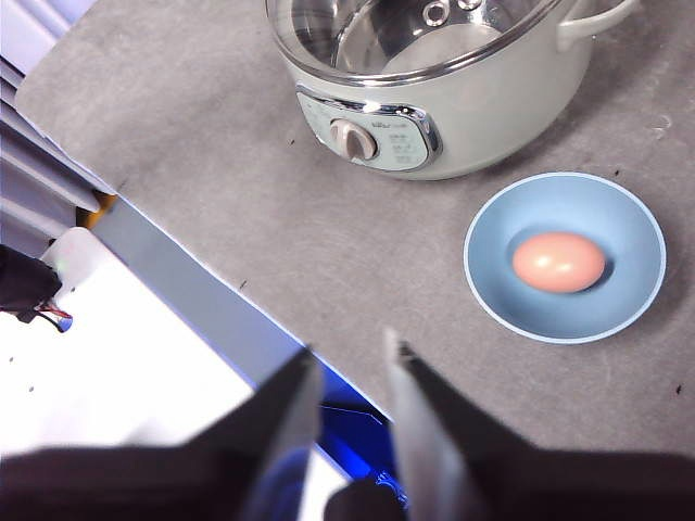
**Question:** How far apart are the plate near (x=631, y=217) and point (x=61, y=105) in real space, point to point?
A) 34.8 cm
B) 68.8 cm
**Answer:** B

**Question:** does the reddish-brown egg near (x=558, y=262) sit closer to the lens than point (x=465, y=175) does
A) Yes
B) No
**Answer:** A

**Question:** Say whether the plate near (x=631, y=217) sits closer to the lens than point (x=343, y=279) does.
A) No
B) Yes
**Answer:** B

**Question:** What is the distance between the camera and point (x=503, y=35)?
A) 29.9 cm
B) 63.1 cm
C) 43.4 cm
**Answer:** A

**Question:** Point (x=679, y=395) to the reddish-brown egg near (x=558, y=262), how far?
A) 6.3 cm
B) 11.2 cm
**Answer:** B

